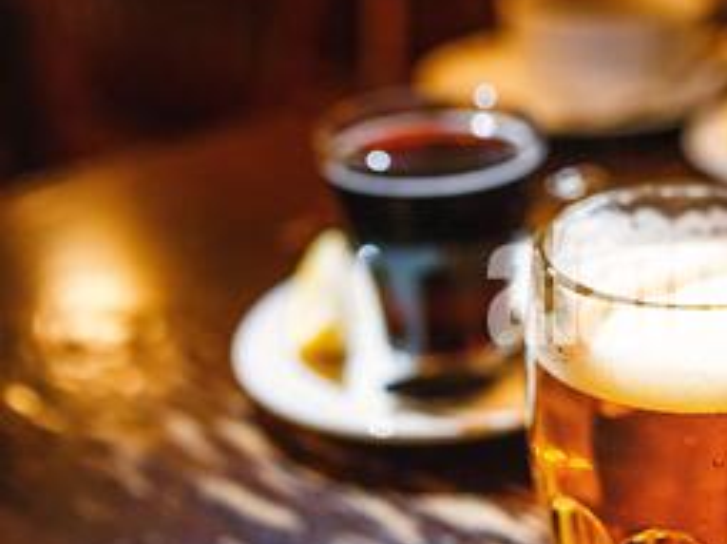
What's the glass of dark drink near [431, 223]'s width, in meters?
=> Around 0.064 meters across.
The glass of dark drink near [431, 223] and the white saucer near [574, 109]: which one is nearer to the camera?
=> The glass of dark drink is closer.
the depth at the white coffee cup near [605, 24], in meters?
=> I'd estimate 1.036 meters.
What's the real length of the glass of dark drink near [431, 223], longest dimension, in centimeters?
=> It's 10.5 centimeters long.
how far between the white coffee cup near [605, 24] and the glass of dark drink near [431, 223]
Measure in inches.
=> ~11.6 inches
